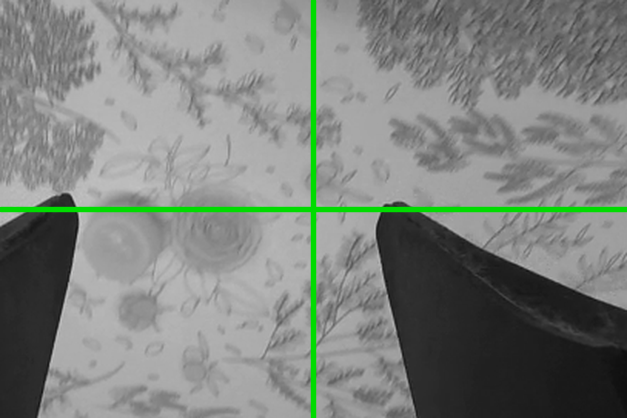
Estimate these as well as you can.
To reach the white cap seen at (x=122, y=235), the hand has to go left.
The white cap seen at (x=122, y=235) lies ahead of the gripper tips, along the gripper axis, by 53 millimeters.
